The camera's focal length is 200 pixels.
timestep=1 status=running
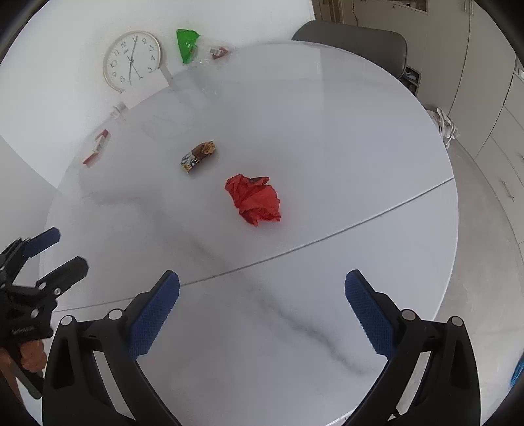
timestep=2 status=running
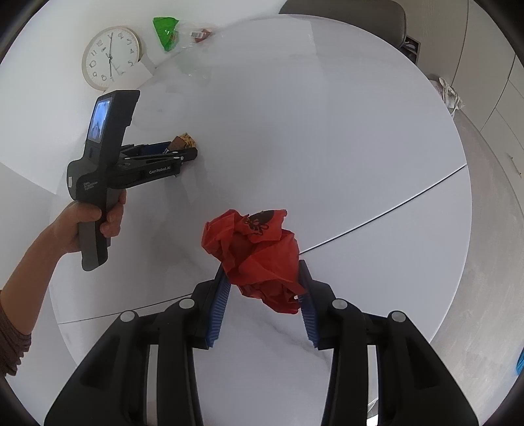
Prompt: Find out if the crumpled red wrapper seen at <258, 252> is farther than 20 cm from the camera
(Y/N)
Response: N

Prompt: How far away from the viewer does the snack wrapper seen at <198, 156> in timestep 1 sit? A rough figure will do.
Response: The camera sees the snack wrapper seen at <198, 156> in timestep 1 at a depth of 30 cm.

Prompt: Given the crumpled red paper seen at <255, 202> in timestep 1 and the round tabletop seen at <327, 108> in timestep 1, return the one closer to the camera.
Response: Between the crumpled red paper seen at <255, 202> in timestep 1 and the round tabletop seen at <327, 108> in timestep 1, the one closer to the camera is the crumpled red paper.

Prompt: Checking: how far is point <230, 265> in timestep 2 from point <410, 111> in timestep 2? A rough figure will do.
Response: The direct distance between point <230, 265> in timestep 2 and point <410, 111> in timestep 2 works out to 32 cm.

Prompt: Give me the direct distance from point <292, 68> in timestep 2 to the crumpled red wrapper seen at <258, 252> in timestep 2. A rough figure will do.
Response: The distance of point <292, 68> in timestep 2 from the crumpled red wrapper seen at <258, 252> in timestep 2 is about 35 cm.

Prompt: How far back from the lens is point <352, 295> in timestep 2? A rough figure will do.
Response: Point <352, 295> in timestep 2 has a depth from the camera of 17 cm.

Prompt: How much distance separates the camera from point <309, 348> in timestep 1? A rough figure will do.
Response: The camera is separated from point <309, 348> in timestep 1 by 17 cm.

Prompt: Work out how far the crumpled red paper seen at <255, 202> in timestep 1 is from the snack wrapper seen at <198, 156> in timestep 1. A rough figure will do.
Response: A string stretched from the crumpled red paper seen at <255, 202> in timestep 1 to the snack wrapper seen at <198, 156> in timestep 1 would measure 15 cm.

